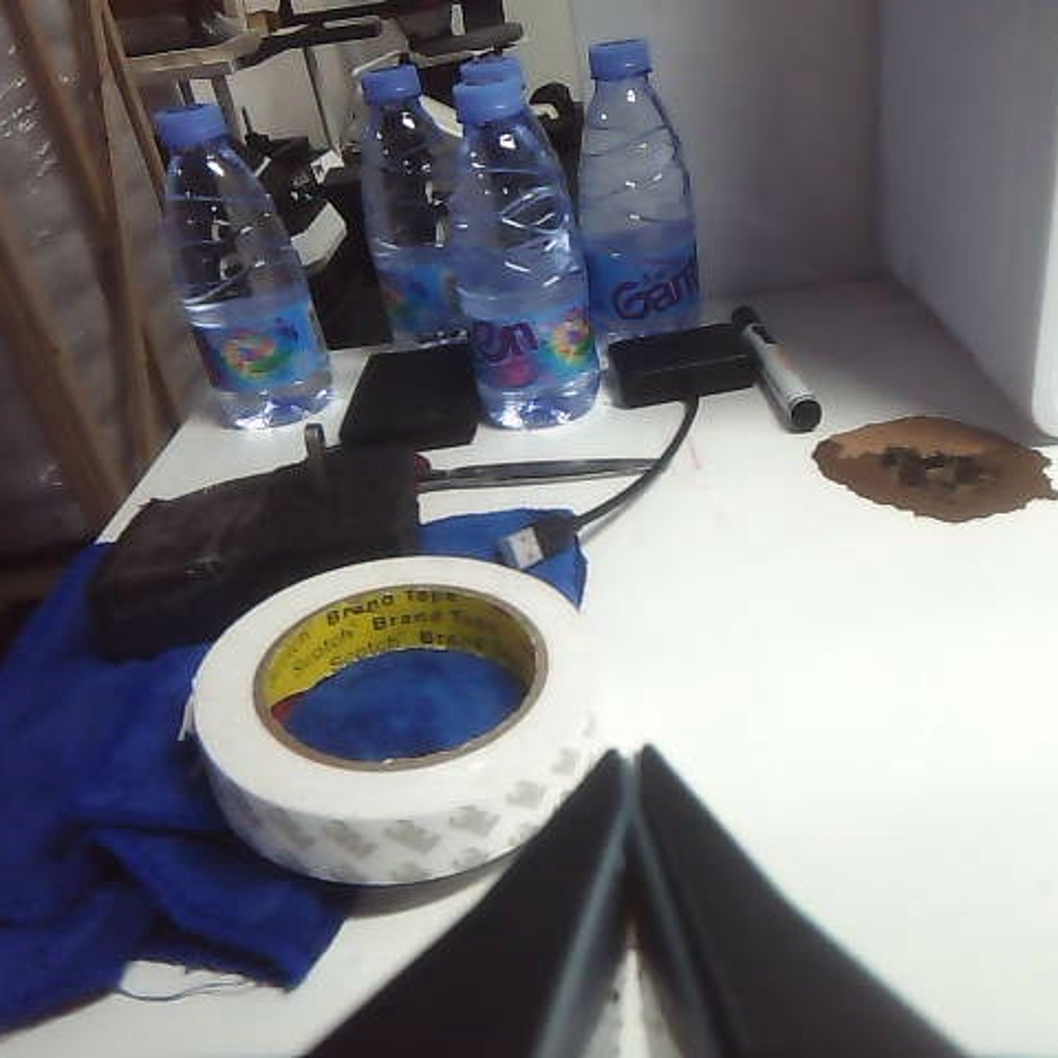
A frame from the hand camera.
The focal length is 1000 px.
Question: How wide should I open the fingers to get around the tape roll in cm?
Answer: roughly 10.9 centimeters

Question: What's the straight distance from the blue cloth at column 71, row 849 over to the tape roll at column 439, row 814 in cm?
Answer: roughly 11.5 centimeters

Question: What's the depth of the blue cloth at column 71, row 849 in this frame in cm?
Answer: roughly 29.1 centimeters

